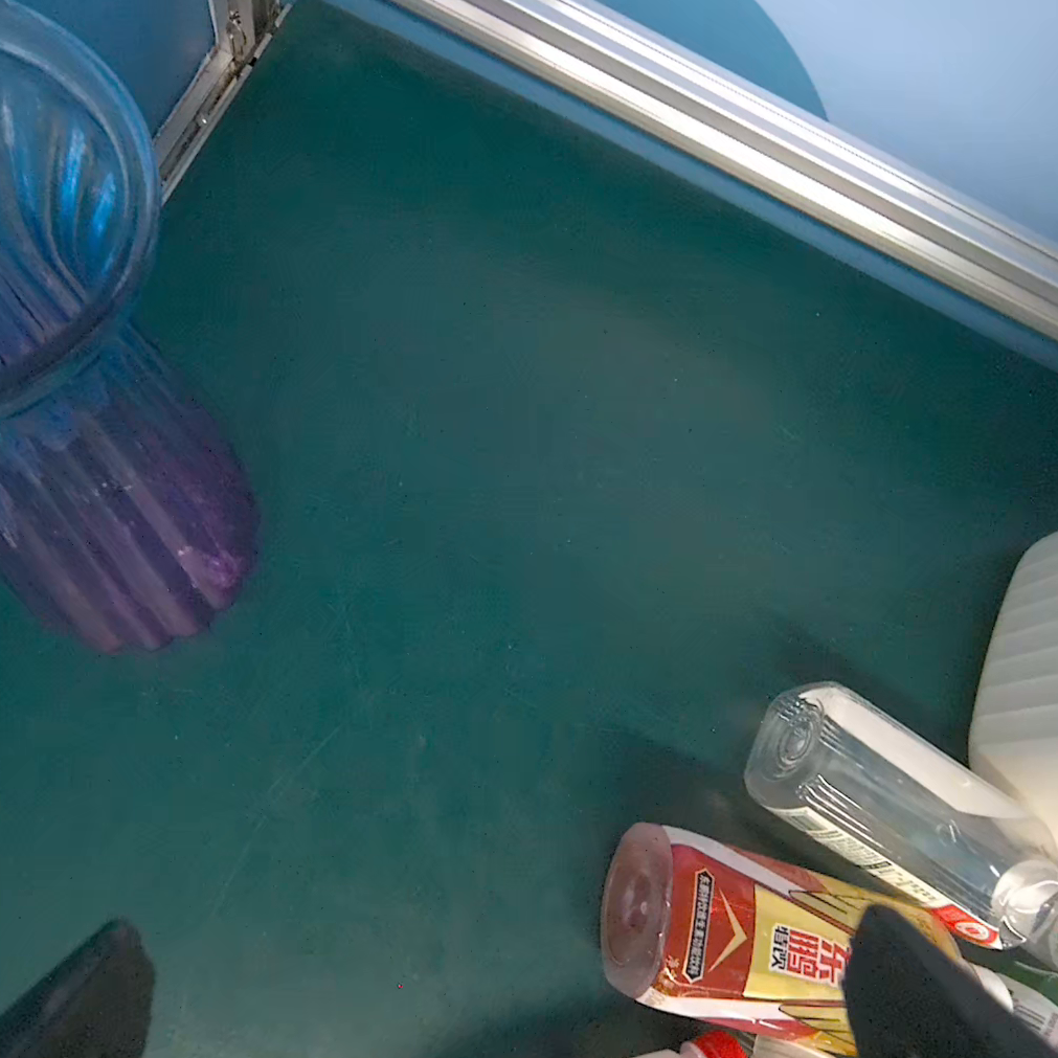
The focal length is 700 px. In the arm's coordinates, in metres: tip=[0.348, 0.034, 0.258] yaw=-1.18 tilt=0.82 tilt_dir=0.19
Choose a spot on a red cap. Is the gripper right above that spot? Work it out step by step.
Red cap: pixel (716, 1043)
Where the gripper would land: (369, 832)
Gap right in the picture ≈ 0.148 m
Gap up in the picture ≈ -0.080 m
Picture right, in the arm's axes = (cos(yaw), sin(yaw)) = (cos(-1.18), sin(-1.18)) = (0.381, -0.925)
Picture up, in the arm's axes = (-sin(yaw), cos(yaw)) = (0.925, 0.381)
Move = gap right × picture right + gap up × picture up = 0.148 × (0.381, -0.925) + (-0.080) × (0.925, 0.381) = (-0.018, -0.167) m
Target = tip + move = (0.348, 0.034) + (-0.018, -0.167) = (0.330, -0.133) m
Length of the move = √((-0.018)² + (-0.167)²) = 0.168 m
Lined up (within 0.02 m)? 0.168 ≥ 0.02, so no
